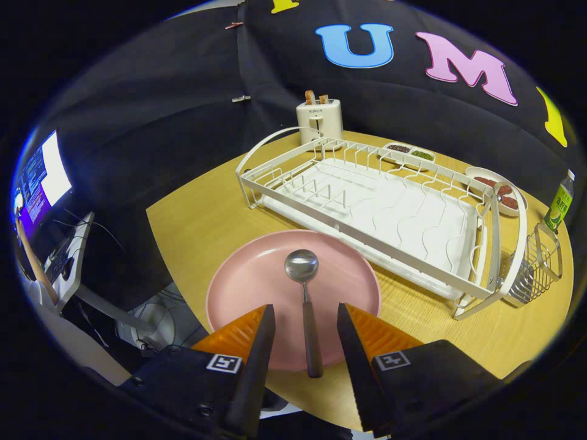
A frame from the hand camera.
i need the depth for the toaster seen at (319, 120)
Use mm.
453 mm.
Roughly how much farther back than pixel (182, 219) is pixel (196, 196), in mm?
67 mm.
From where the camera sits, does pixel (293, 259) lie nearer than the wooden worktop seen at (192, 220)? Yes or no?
Yes.
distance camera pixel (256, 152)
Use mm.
616 mm.
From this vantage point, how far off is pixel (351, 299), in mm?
202 mm.
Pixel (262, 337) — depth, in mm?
92 mm.
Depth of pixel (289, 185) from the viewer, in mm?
409 mm.
